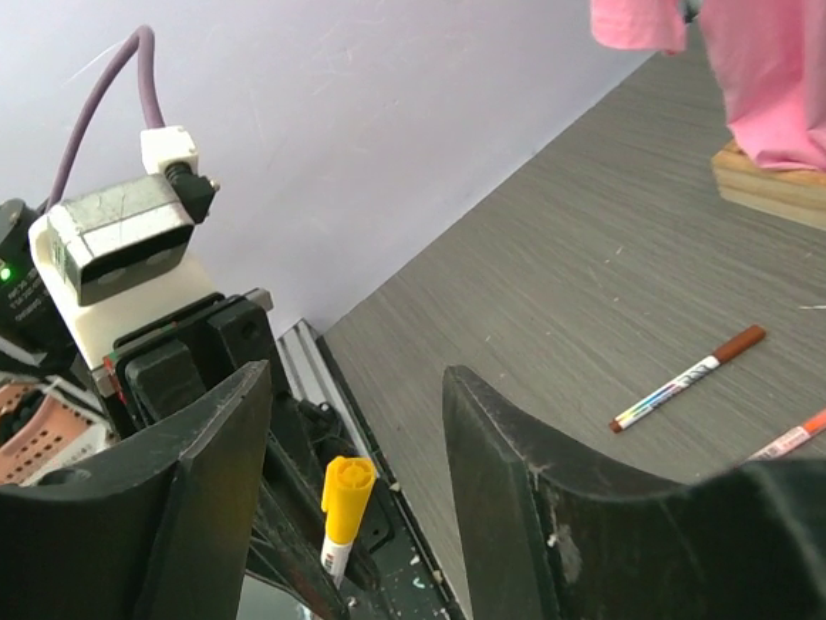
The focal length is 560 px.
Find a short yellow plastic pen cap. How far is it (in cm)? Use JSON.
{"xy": [350, 478], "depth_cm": 16.2}
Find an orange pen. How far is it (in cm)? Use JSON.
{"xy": [799, 435], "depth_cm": 38.3}
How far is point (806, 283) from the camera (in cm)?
45.1
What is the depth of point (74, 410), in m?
0.844
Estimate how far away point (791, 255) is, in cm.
47.3
